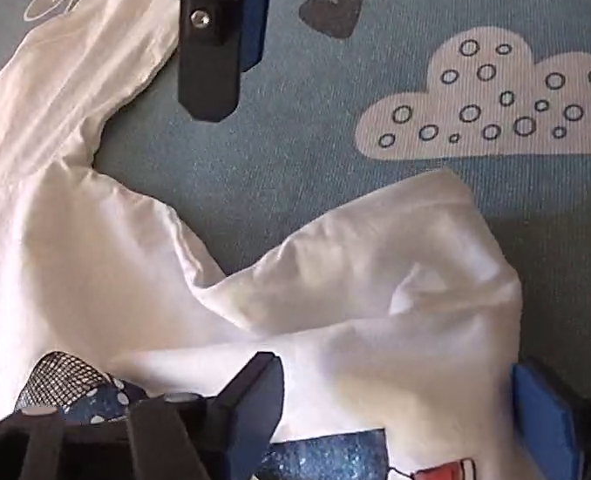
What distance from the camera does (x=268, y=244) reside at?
9.72 inches

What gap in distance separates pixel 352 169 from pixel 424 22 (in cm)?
8.2

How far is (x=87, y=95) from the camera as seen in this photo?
330 mm

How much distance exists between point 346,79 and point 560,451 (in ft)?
0.67

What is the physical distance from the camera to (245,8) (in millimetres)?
160

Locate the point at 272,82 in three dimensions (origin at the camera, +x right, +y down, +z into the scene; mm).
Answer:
(-11, -71, 291)

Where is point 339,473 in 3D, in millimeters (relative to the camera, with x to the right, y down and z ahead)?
(10, 63, 166)

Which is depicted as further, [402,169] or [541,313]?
[402,169]

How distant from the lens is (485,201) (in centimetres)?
22.2

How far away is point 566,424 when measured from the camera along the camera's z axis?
0.338 feet

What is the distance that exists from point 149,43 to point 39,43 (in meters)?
0.11

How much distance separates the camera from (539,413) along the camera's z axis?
118 mm

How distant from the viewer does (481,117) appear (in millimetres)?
240

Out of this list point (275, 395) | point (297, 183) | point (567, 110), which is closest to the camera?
point (275, 395)

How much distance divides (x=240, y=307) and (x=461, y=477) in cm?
8.3

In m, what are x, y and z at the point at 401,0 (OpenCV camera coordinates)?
(0.048, -0.112, 0.288)

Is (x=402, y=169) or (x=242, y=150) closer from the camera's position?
(x=402, y=169)

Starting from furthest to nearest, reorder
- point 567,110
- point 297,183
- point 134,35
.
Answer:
point 134,35, point 297,183, point 567,110

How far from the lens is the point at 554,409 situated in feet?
0.36

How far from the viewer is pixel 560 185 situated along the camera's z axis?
0.21m

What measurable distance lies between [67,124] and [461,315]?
248 millimetres

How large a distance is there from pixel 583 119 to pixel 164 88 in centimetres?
20.1

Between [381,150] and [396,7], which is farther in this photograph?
[396,7]
